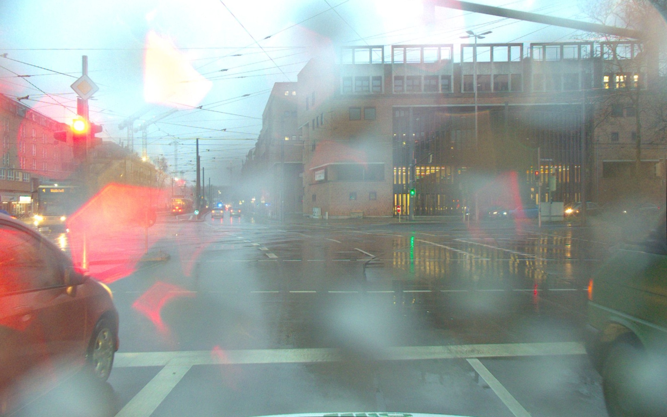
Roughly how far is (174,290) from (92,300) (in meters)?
5.56

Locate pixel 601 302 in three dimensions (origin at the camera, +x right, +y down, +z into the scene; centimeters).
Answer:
(193, 68, 412)

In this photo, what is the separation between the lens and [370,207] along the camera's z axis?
225ft

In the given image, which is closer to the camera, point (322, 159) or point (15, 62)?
point (15, 62)

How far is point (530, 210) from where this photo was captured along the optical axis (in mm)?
49426

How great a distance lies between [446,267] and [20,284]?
42147 millimetres

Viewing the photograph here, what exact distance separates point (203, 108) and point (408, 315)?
752cm

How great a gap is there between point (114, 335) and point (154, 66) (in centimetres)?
907

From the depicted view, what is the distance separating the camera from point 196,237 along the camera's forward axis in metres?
58.6

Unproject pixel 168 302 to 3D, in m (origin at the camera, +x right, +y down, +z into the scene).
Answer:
(-2.54, 1.39, 8.35)

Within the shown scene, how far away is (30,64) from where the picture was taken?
11.8 metres

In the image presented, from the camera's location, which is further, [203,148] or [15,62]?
[203,148]

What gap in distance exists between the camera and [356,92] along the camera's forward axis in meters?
68.8

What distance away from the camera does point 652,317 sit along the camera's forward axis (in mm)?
3498

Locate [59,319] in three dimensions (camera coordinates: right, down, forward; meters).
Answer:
(-1.92, 0.75, 3.86)

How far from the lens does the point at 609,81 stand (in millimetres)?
15668

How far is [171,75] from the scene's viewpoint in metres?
12.8

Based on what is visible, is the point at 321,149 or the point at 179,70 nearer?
the point at 179,70

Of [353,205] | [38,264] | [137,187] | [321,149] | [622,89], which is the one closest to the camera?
[38,264]

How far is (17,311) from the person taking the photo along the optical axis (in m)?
3.39

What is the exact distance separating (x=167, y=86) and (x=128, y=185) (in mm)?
2314

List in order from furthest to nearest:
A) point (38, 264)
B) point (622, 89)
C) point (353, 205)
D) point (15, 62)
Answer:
point (353, 205), point (622, 89), point (15, 62), point (38, 264)

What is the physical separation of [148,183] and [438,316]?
7788 millimetres
